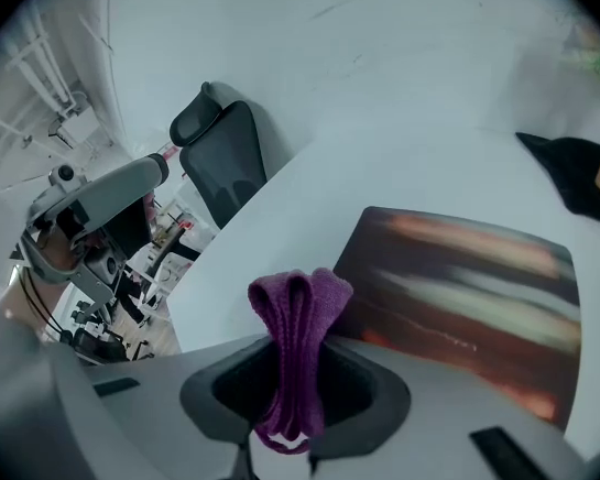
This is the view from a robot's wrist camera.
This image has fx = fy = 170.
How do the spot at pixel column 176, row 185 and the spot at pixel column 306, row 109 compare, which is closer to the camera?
spot at pixel column 306, row 109
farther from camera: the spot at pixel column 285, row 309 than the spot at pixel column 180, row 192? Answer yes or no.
No.
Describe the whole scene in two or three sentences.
A wrist or gripper camera looks over a white table, with dark gripper jaws pinching a folded purple cloth in the foreground. A rectangular mat with blurry brown, orange and pale streaks lies on the table, and a black object sits near the right edge. On the left are an office chair, a grey piece of machinery with cables, and a cluttered room beyond.
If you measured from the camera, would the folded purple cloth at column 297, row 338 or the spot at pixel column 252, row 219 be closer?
folded purple cloth at column 297, row 338
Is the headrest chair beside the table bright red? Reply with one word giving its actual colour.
Black
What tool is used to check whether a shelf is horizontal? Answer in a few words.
A spirit level
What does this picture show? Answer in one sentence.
A gripper holds a folded purple cloth over a white table with a dark, streaky-patterned mat on it.
